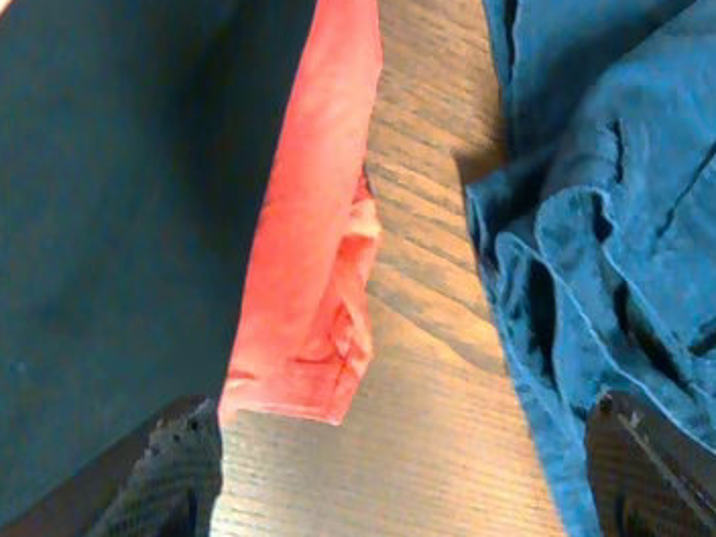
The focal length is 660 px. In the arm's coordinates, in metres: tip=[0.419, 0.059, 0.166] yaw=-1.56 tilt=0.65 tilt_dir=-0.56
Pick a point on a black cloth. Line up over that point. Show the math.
Black cloth: pixel (1, 263)
Going straight down, the gripper lands at: (241, 314)
Gap right in the picture ≈ -0.076 m
Gap up in the picture ≈ 0.019 m
Picture right, in the arm's axes = (cos(yaw), sin(yaw)) = (cos(-1.56), sin(-1.56)) = (0.011, -1.000)
Picture up, in the arm's axes = (-sin(yaw), cos(yaw)) = (1.000, 0.011)
Move = gap right × picture right + gap up × picture up = -0.076 × (0.011, -1.000) + 0.019 × (1.000, 0.011) = (0.018, 0.076) m
Goal = tip + move = (0.419, 0.059) + (0.018, 0.076) = (0.437, 0.135) m
Length of the move = √(0.018² + 0.076²) = 0.078 m
Lined up to begin with (within 0.02 m)? 0.078 ≥ 0.02, so no
